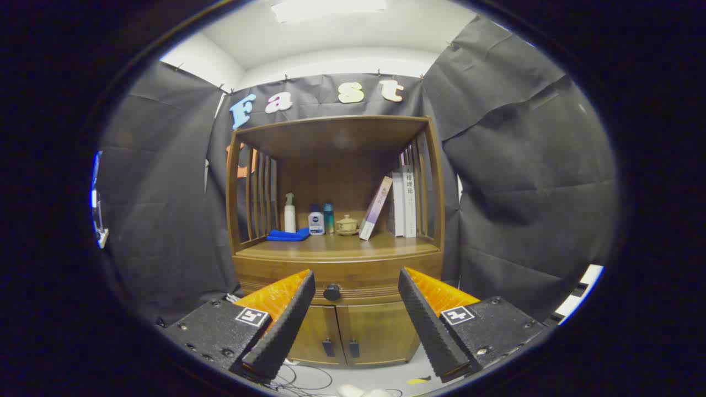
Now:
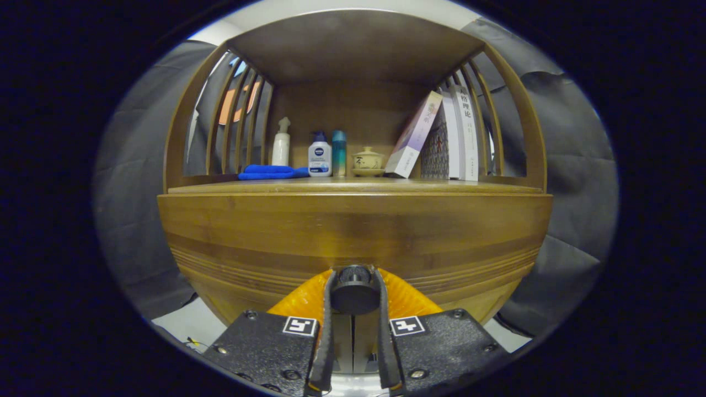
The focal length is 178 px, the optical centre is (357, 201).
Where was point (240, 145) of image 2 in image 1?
[264, 217]
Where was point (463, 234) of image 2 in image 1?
[375, 275]
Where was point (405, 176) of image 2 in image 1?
[366, 239]
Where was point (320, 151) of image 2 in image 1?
[316, 219]
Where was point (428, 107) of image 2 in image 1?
[381, 191]
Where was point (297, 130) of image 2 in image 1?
[298, 200]
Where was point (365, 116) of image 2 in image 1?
[345, 190]
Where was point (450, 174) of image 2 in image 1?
[396, 234]
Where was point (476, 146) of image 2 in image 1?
[415, 213]
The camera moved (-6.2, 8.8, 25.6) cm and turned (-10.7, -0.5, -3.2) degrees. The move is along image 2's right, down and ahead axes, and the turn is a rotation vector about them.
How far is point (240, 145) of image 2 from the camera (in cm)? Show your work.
Same point in image 1: (264, 217)
Lens distortion: too large to triangulate
Depth by eye ≈ 32.1 cm
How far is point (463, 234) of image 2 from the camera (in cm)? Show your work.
Same point in image 1: (375, 275)
Lens distortion: too large to triangulate
Depth by eye ≈ 14.0 cm
